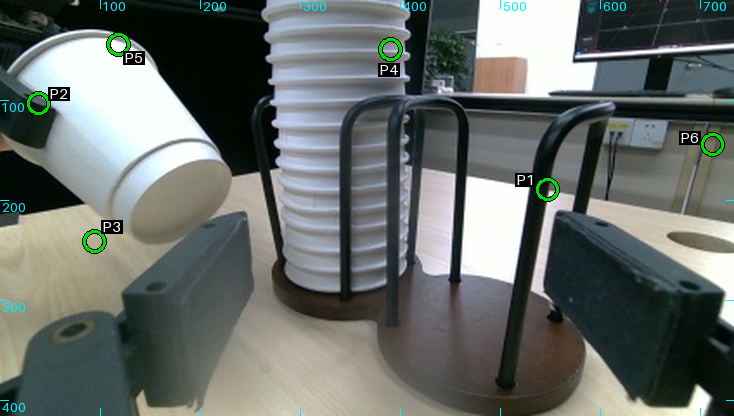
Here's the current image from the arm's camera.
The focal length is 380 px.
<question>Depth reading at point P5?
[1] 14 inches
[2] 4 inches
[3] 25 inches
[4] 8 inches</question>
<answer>[4] 8 inches</answer>
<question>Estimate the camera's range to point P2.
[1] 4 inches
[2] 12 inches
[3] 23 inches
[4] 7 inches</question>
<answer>[4] 7 inches</answer>
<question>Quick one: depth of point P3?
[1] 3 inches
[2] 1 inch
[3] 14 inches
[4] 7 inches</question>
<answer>[3] 14 inches</answer>
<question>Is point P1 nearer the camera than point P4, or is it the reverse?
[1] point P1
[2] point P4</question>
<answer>[1] point P1</answer>
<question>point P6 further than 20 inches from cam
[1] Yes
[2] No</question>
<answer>[1] Yes</answer>
